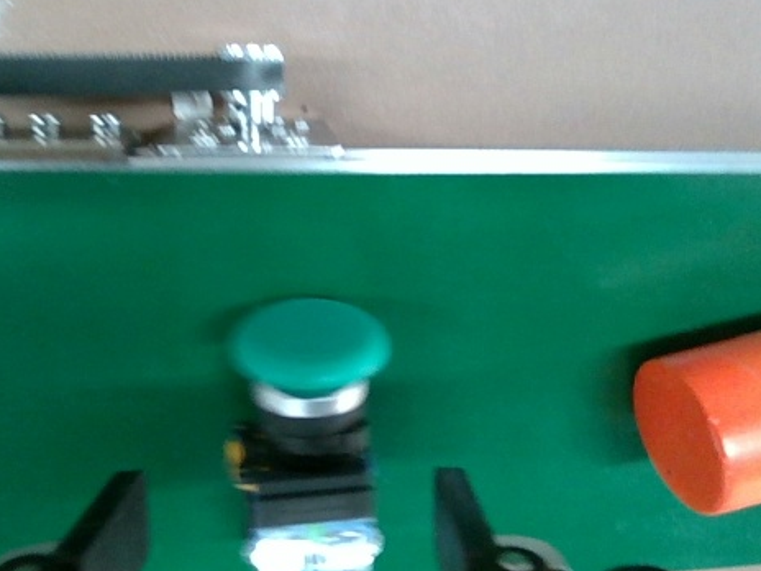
Q: Find the green-capped button and give the pixel. (Use "none" if it's out of view.)
A: 309,347
Q: The dark-green conveyor belt located at 46,315: left or right of the hand? Tell me briefly. (Use "none" if it's out of view.)
A: Going by the photo, left.
